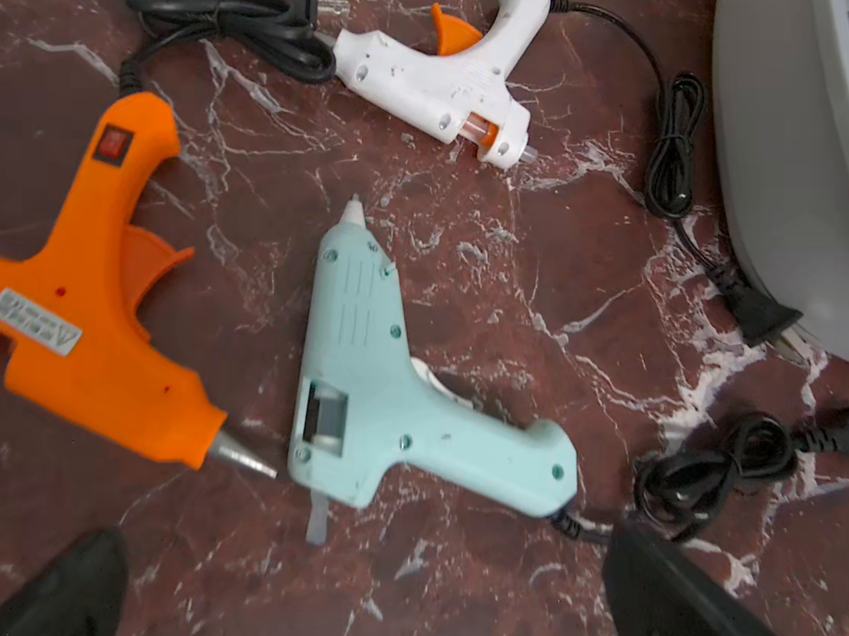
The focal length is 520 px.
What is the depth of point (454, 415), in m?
0.200
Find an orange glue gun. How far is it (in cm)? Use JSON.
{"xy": [56, 301], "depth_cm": 17.5}
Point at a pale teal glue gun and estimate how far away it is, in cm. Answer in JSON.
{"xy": [379, 416], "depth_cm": 19.2}
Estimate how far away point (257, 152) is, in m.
0.236
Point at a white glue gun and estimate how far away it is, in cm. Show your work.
Position in the image: (446, 93)
Endpoints: (433, 5), (486, 160)
Span in the image = sqrt((486 - 433)^2 + (160 - 5)^2) = 164 px
Real span ≈ 8.2 cm
Depth = focal length * real span / span in the image = 520 * 8.2 / 164 = 26.0 cm
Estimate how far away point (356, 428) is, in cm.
18.9
